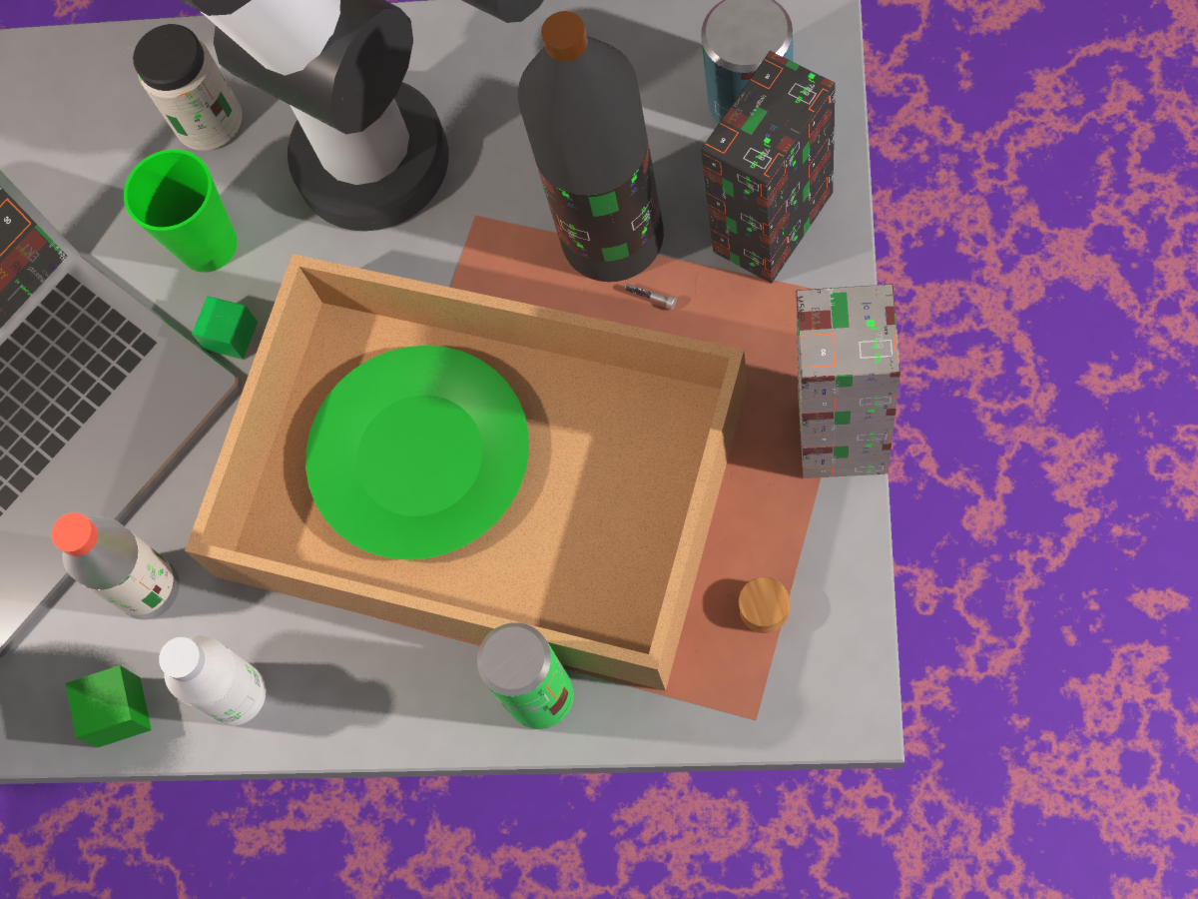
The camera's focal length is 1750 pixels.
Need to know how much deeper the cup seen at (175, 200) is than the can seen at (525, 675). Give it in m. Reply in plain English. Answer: Relative to the can seen at (525, 675), the cup seen at (175, 200) is further back by 0.27 m.
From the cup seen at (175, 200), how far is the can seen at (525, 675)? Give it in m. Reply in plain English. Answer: The distance of the cup seen at (175, 200) from the can seen at (525, 675) is about 0.55 m.
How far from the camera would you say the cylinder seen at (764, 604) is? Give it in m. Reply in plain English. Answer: Along the camera's viewing axis, the cylinder seen at (764, 604) is 1.34 m out.
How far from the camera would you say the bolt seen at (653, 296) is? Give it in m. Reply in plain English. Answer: From the look of it, the bolt seen at (653, 296) is 1.45 m from the camera.
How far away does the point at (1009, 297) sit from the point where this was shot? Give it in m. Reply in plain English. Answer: Relative to the camera, the point at (1009, 297) sits at a depth of 2.41 m.
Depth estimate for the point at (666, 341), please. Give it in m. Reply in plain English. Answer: Seen from the camera, the point at (666, 341) lies at a depth of 1.36 m.
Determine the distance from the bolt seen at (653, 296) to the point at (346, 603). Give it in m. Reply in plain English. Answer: A string stretched from the bolt seen at (653, 296) to the point at (346, 603) would measure 0.36 m.
